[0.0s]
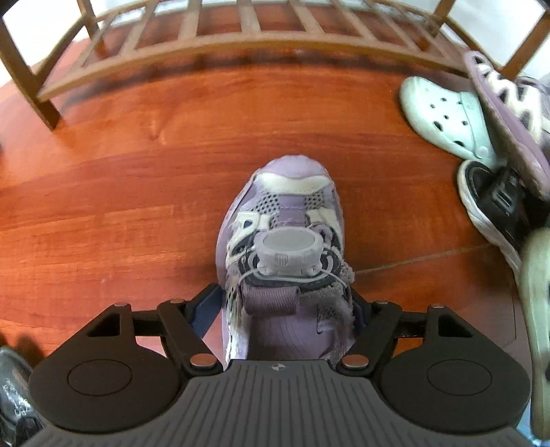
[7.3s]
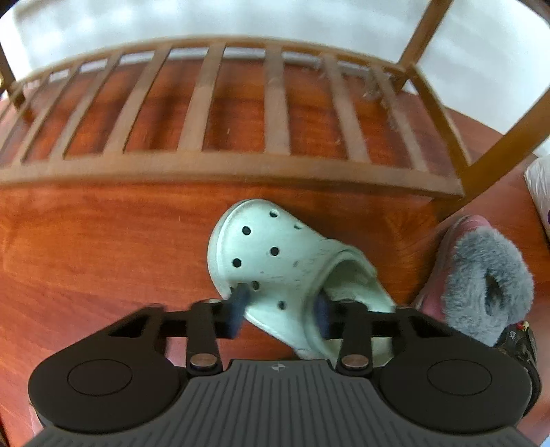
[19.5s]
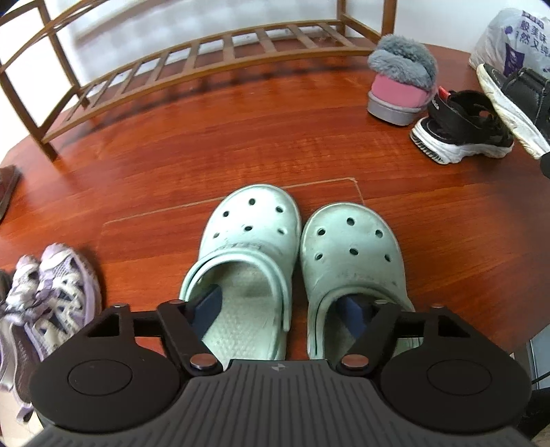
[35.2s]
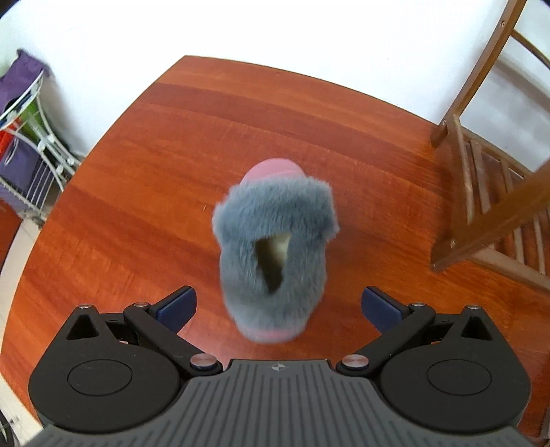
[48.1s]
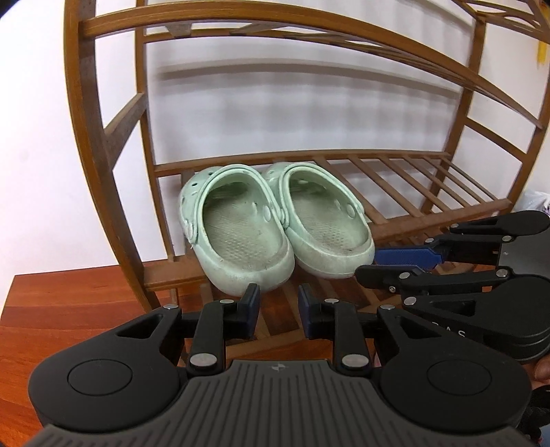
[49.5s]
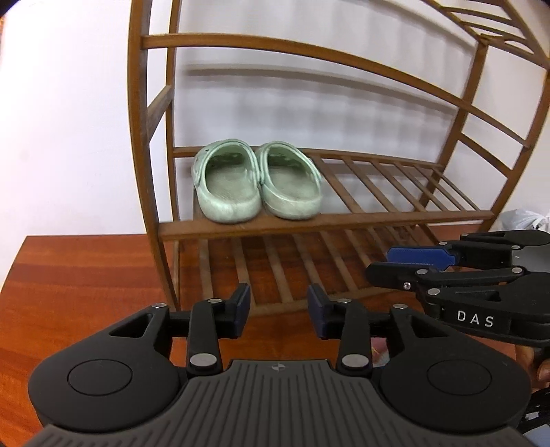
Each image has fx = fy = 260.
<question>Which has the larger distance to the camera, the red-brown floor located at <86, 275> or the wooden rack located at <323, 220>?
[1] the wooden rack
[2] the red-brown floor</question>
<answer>2</answer>
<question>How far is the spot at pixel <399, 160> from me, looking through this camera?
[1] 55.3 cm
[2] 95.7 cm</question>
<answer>1</answer>
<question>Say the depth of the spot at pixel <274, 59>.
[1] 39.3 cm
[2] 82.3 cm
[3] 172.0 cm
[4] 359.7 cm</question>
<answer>1</answer>
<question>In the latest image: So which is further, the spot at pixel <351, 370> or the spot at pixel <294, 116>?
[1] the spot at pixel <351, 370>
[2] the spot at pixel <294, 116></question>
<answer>2</answer>
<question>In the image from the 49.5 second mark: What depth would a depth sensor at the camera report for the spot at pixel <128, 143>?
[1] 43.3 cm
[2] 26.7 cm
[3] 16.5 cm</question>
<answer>1</answer>
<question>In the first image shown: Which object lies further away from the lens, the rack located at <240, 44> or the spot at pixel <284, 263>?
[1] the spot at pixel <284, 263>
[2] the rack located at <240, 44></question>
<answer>2</answer>
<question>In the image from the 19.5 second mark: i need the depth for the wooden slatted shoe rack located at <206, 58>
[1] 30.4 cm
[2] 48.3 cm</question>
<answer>2</answer>
